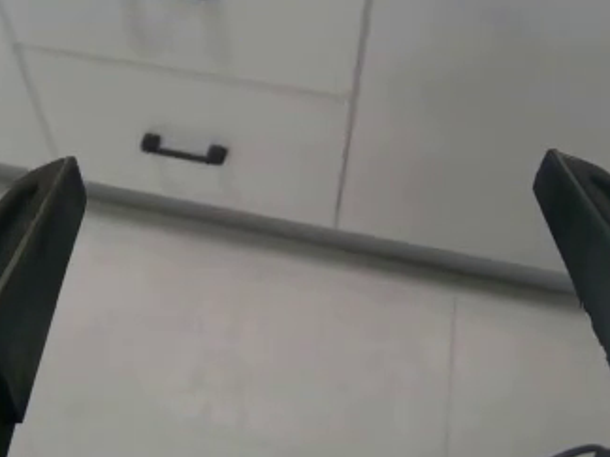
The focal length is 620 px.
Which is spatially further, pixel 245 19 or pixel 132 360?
pixel 132 360

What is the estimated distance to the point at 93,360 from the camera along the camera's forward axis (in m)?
0.75

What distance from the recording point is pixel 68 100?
0.68m

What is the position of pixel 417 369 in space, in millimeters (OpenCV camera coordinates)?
(135, 172, 770)

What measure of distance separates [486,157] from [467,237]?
0.13 metres

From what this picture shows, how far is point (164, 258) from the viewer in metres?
0.84

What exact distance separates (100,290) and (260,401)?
0.860 ft

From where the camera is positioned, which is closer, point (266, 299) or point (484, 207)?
point (484, 207)

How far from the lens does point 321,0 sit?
1.723ft

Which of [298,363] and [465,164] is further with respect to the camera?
[298,363]

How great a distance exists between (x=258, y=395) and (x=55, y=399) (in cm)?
24.2

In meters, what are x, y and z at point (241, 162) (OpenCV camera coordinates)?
(-0.074, -0.076, 0.702)

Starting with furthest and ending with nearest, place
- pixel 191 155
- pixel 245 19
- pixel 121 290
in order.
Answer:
pixel 121 290 → pixel 191 155 → pixel 245 19

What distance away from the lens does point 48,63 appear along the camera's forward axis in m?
0.64

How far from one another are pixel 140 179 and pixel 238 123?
0.600ft

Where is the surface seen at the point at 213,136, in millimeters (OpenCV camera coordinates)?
(-103, -103, 678)

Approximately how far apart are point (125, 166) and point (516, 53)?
0.47 m

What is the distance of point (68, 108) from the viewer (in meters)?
0.69

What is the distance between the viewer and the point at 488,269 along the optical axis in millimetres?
843

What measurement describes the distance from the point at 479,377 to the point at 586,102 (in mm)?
363

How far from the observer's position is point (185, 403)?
72.7 centimetres

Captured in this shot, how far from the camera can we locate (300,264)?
33.53 inches

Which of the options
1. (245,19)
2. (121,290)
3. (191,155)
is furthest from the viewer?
(121,290)
